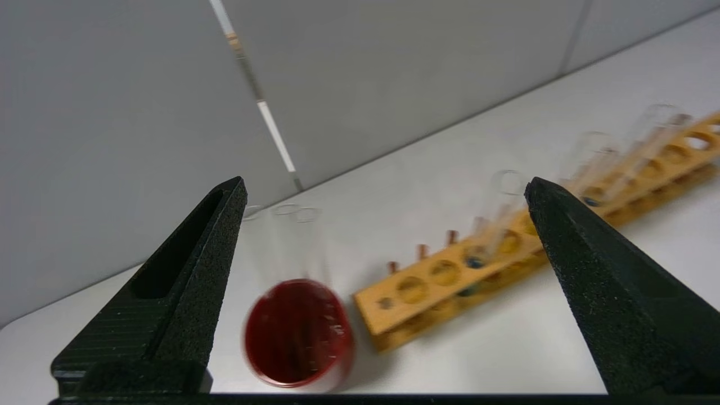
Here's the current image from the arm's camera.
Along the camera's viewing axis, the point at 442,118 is 0.475m out.
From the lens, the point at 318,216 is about 0.438m away.
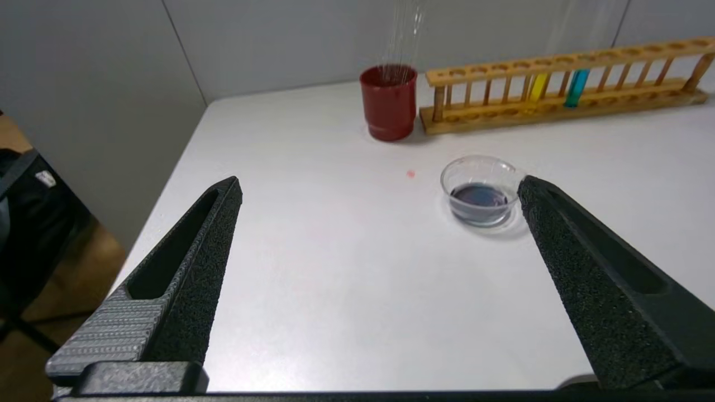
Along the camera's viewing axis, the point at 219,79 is 0.714m out.
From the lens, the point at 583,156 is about 0.461m away.
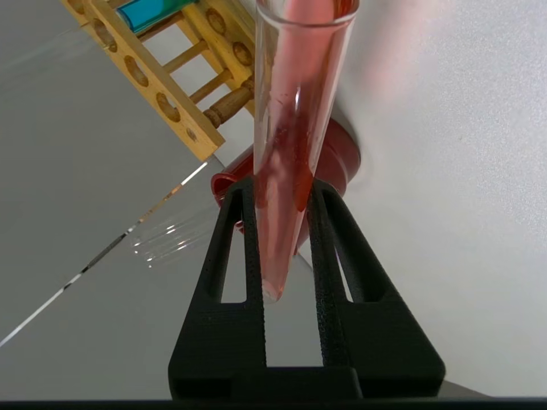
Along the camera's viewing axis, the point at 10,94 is 0.372m out.
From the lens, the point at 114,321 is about 0.401m away.
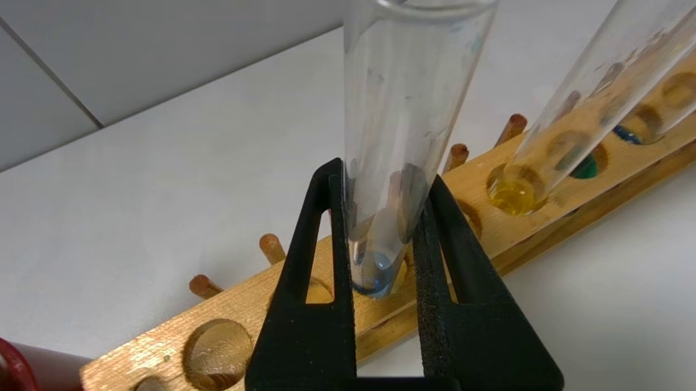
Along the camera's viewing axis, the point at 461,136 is 0.272m out.
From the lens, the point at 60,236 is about 0.255m away.
